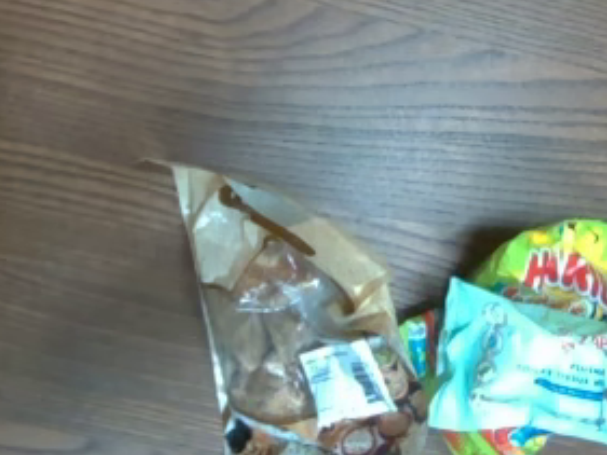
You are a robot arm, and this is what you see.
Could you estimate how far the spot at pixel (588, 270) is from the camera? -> About 40.3 centimetres.
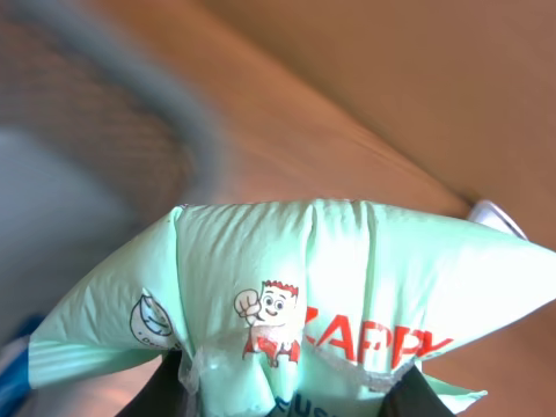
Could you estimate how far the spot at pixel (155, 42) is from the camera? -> About 56.9 centimetres.
